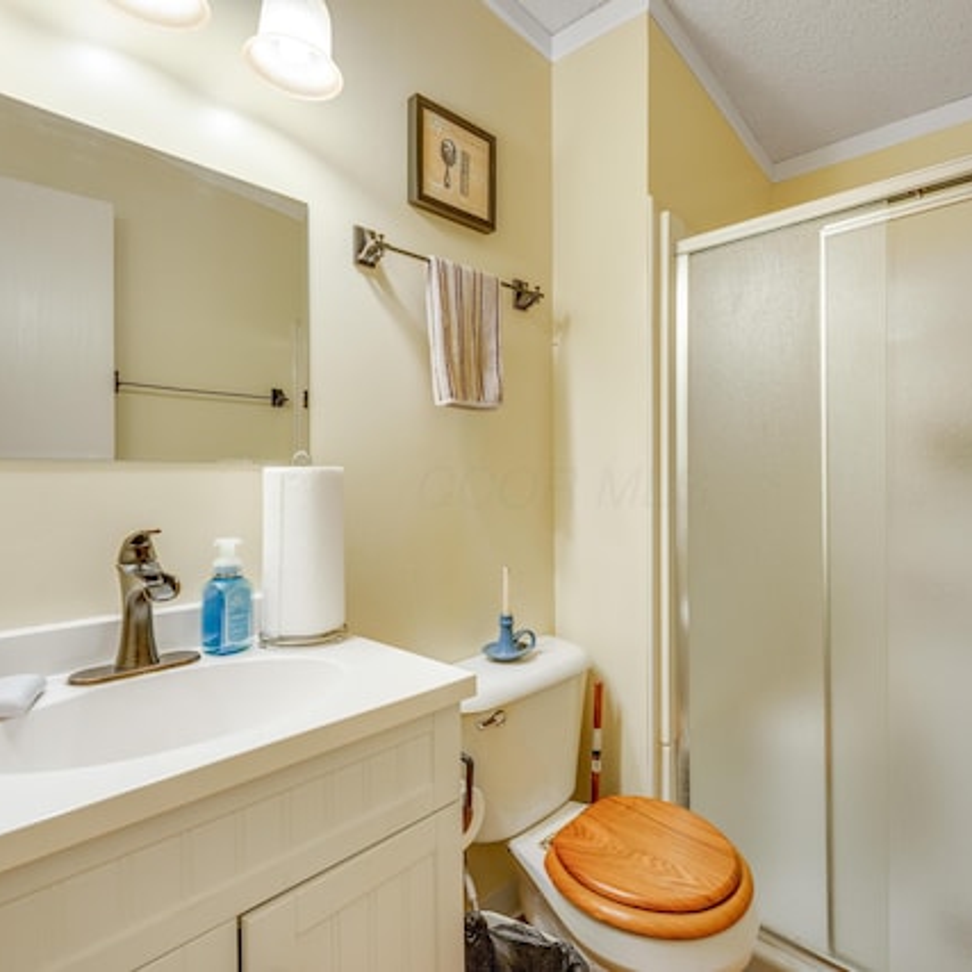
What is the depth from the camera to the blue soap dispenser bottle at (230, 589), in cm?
93.9
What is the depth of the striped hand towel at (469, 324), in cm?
129.7
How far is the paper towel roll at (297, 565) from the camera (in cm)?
97.7
